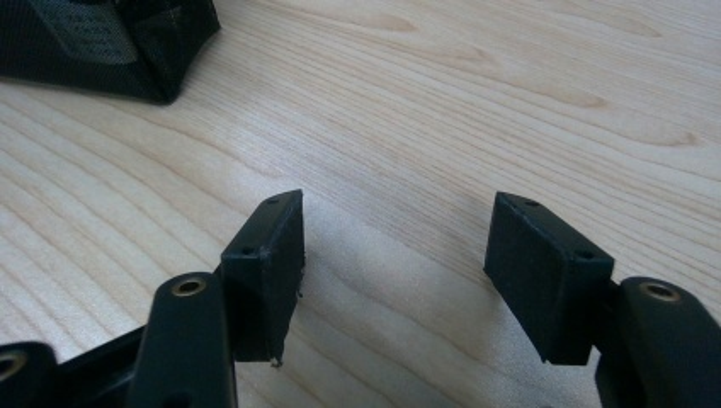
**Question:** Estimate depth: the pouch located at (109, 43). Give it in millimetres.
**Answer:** 109

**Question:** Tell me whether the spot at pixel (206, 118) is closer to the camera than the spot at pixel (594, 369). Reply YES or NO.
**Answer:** NO

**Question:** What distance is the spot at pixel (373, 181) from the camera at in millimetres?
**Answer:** 123

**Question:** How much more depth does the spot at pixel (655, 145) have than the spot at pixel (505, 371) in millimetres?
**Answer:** 39

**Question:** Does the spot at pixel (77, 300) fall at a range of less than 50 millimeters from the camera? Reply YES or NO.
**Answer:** NO

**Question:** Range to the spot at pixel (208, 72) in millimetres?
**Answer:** 147

